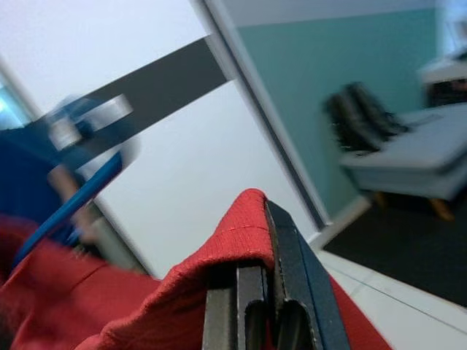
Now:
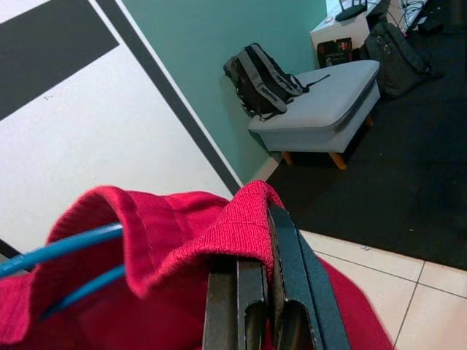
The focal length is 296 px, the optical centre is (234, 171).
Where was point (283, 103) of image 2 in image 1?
[381, 141]
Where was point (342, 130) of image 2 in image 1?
[448, 174]
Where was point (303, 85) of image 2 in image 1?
[406, 125]
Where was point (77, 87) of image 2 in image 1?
[191, 114]
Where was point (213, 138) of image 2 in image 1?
[303, 169]
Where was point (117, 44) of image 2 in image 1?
[226, 80]
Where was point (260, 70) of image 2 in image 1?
[360, 107]
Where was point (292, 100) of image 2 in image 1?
[391, 139]
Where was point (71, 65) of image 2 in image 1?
[189, 96]
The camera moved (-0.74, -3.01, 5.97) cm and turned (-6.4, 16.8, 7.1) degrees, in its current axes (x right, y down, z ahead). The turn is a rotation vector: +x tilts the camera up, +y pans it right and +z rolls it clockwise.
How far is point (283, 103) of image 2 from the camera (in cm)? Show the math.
In image 1: (381, 141)
Lens distortion: small
With the camera's turn undone = (381, 141) rotated by (6.4, -16.8, -7.1) degrees = (280, 100)
Disparity in x = 280 - 283 = -3 px, too small to triangulate
Depth by eye ~ 138.7 cm
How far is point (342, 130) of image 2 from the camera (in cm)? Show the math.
In image 1: (448, 174)
Lens distortion: small
With the camera's turn undone = (448, 174) rotated by (6.4, -16.8, -7.1) degrees = (335, 125)
Disparity in x = 335 - 342 = -7 px, too small to triangulate
Depth by eye ~ 127.2 cm
